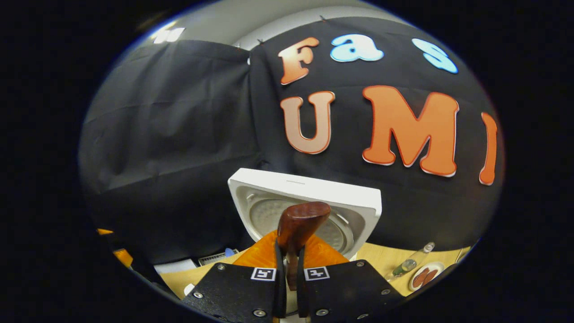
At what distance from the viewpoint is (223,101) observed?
61.0 centimetres

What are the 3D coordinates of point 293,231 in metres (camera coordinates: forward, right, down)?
(0.084, 0.003, 0.049)

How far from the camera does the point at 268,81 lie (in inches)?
26.08

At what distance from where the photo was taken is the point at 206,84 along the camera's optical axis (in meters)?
0.542

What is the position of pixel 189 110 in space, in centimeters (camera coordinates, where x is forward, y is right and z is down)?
(58.4, -53.7, -33.4)

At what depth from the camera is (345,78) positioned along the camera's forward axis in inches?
16.45

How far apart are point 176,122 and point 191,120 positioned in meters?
0.104

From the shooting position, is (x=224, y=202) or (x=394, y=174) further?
(x=224, y=202)

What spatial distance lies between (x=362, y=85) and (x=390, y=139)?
234 mm

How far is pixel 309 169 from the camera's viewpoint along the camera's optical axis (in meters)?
0.645

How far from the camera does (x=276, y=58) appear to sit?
59.2 cm

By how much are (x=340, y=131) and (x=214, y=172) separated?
0.663 meters

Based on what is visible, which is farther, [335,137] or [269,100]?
[269,100]

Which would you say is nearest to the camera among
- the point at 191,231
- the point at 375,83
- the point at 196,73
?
the point at 375,83

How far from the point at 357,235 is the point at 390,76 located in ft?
1.766

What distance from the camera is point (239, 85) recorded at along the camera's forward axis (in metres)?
0.675

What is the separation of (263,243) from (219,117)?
2.252 feet

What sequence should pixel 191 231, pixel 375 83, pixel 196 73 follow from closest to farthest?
pixel 375 83 < pixel 196 73 < pixel 191 231

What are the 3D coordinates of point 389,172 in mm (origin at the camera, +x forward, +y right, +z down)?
(408, 349, 29)

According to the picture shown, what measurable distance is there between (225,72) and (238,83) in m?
0.118

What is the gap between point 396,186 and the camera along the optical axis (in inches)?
15.58

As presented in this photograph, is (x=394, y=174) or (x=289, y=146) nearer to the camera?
(x=394, y=174)

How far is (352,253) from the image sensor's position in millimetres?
166
